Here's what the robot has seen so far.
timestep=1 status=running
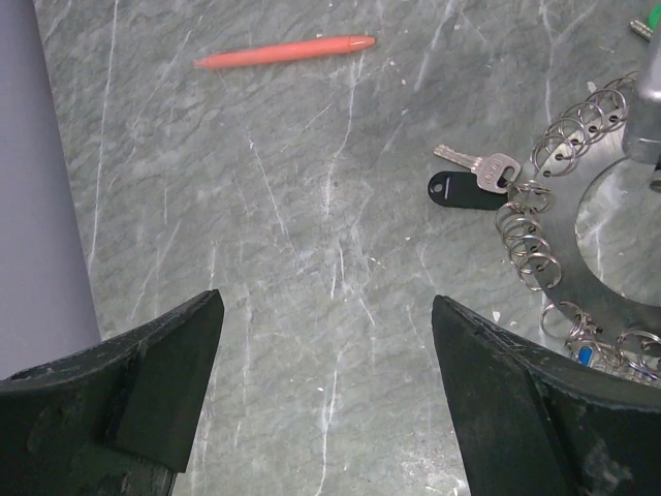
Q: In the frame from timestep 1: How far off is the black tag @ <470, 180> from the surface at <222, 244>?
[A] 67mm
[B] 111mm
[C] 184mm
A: [C]
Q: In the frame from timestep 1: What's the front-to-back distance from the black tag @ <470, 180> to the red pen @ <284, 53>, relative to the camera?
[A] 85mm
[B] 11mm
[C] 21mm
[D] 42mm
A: [D]
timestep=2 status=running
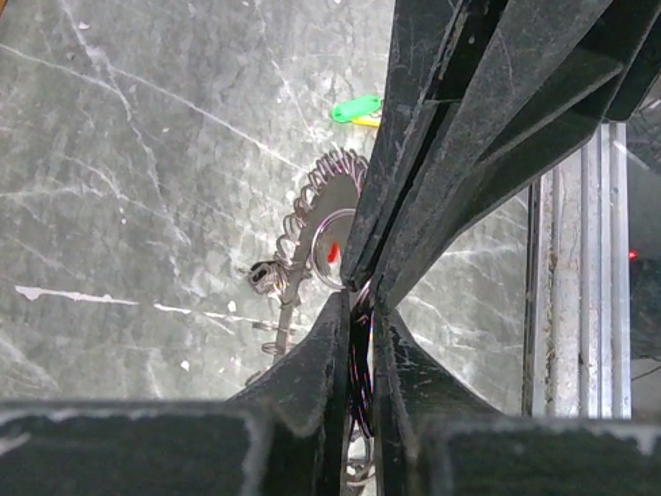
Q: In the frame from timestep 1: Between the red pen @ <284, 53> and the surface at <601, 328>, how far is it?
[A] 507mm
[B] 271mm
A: [B]
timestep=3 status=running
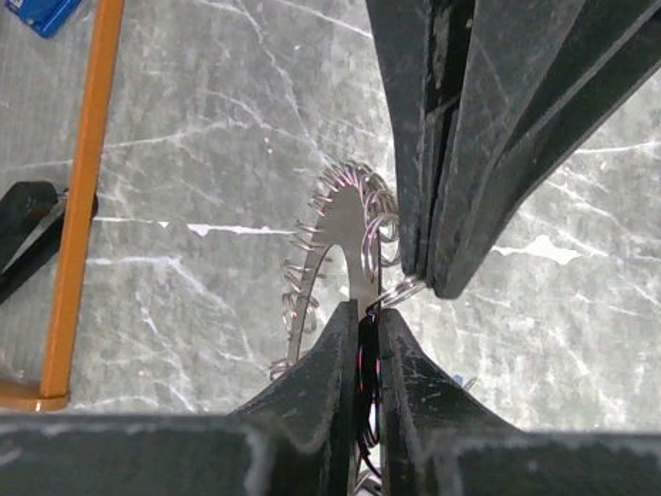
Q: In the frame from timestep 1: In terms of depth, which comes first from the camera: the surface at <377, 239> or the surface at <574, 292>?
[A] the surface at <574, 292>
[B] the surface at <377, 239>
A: [A]
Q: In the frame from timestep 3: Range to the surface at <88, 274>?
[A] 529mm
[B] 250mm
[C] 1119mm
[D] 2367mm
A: [A]
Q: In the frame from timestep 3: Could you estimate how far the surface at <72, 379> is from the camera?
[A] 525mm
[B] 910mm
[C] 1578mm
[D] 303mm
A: [A]
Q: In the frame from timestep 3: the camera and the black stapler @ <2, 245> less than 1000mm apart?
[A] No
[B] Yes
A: [B]
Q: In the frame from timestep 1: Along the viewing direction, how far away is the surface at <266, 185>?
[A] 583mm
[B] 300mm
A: [B]
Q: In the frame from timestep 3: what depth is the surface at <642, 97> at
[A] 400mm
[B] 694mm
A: [A]
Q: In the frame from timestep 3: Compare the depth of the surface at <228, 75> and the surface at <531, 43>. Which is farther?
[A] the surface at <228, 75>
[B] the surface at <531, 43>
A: [A]
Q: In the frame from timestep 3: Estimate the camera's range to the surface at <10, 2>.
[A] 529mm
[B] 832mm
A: [A]
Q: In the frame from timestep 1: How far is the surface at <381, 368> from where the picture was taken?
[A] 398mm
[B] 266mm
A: [B]
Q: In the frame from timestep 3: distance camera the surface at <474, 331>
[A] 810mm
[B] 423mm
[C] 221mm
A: [B]
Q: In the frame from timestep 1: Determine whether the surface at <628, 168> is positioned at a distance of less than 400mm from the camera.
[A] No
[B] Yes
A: [B]
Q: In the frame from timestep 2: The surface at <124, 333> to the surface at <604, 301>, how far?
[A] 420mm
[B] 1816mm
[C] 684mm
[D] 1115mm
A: [A]
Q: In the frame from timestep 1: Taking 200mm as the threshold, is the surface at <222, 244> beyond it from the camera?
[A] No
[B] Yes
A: [B]
